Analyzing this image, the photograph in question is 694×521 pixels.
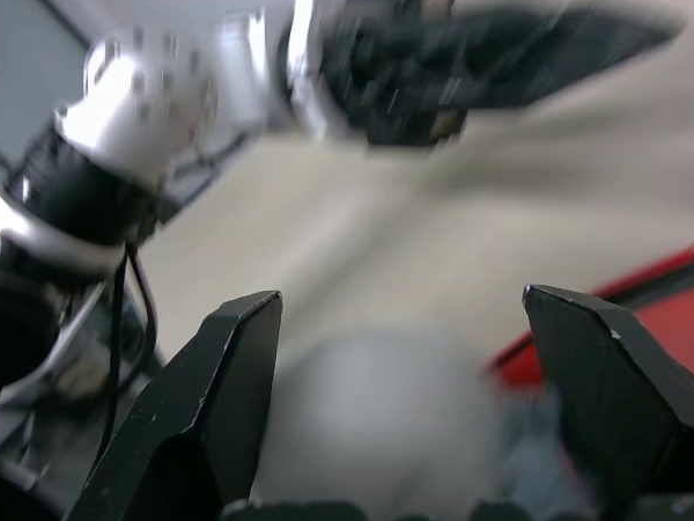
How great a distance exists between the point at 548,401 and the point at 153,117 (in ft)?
0.636

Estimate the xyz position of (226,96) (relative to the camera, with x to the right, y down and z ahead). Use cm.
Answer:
(-5.9, -8.0, 22.2)

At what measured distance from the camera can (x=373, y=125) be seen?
19.6cm

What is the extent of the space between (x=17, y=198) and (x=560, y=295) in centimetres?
22.5

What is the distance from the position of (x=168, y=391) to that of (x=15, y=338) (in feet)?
0.650

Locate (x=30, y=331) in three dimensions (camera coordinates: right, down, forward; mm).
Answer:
(-149, 34, 214)

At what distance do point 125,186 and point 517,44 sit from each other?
0.582 feet

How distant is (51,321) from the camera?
0.725 ft

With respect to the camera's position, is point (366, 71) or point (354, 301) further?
point (354, 301)

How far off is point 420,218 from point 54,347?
21.4 centimetres

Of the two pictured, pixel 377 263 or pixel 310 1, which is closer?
pixel 310 1

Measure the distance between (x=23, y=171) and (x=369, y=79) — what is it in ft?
0.528

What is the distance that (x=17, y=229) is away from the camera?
20.4cm

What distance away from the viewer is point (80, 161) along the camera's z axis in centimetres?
20.2

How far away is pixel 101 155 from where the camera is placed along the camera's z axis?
202 mm

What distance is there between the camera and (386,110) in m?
0.187

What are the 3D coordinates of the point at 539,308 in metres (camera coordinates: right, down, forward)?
(0.042, 0.010, 0.099)

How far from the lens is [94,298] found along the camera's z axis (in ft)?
0.801

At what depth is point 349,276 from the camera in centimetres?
28.5

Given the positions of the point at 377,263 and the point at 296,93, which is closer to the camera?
the point at 296,93

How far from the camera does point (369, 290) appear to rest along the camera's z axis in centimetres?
26.3
